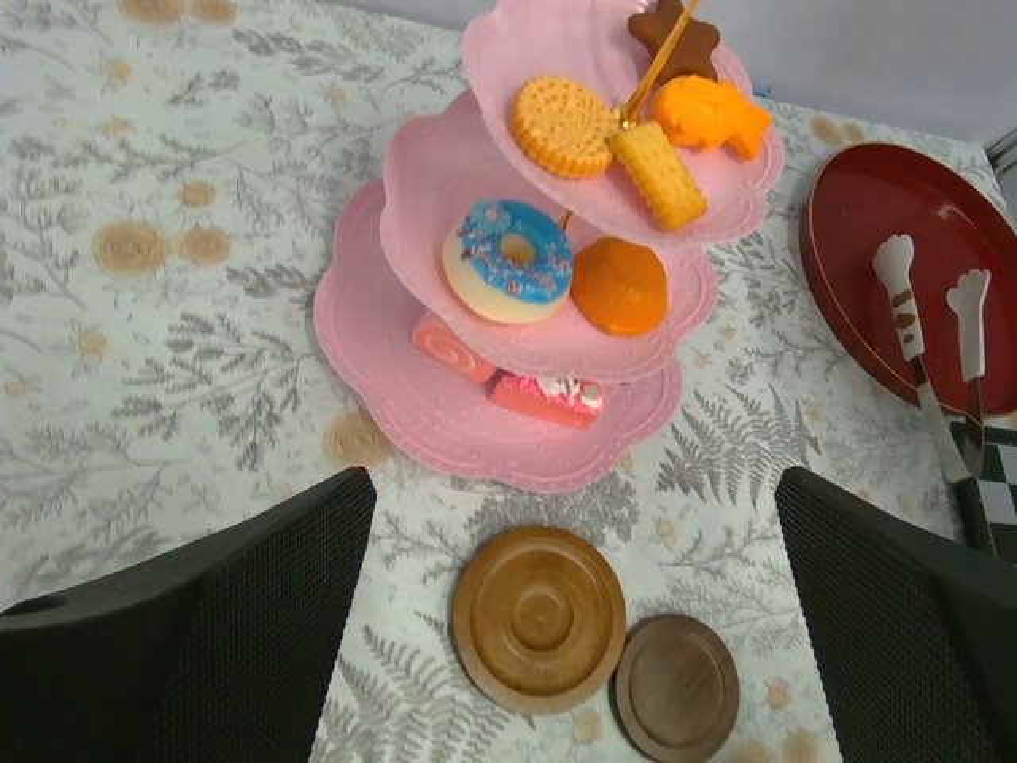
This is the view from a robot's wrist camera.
Does the red tray at column 885, row 191 have to move farther from or closer to the camera to get to the brown saucer at column 541, row 608?
closer
Given the brown saucer at column 541, row 608, is the red tray at column 885, row 191 left or right of it in the image?
right
For moving the red tray at column 885, row 191 to the brown saucer at column 541, row 608, state the direction in the image: up or down.
down
Is the brown saucer at column 541, row 608 slimmer than 23 cm? Yes or no?
yes
